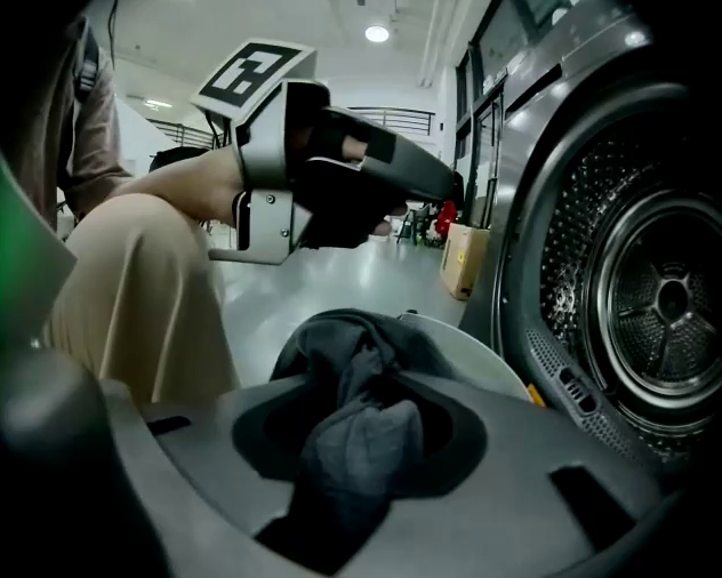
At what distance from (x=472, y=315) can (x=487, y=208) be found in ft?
8.136

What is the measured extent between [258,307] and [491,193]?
9.462 feet

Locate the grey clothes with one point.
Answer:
(360, 440)

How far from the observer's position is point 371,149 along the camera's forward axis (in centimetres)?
8.3

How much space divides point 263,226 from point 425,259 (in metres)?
2.229

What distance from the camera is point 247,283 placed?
115.1 centimetres

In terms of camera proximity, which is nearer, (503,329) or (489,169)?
(503,329)

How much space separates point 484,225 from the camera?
2.061 meters

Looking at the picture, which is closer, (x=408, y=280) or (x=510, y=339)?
(x=510, y=339)

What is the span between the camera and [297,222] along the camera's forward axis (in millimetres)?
104

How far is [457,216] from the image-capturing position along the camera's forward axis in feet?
9.227

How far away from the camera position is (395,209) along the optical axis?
13.9 cm

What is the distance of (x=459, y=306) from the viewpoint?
3.401 feet

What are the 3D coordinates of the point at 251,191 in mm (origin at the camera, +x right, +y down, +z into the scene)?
(-68, -60, 87)

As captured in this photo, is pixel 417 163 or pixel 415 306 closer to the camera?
pixel 417 163

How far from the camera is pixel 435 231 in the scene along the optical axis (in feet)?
9.182

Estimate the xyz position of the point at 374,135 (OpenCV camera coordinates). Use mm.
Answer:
(8, -89, 80)

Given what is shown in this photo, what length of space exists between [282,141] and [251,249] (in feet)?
0.232
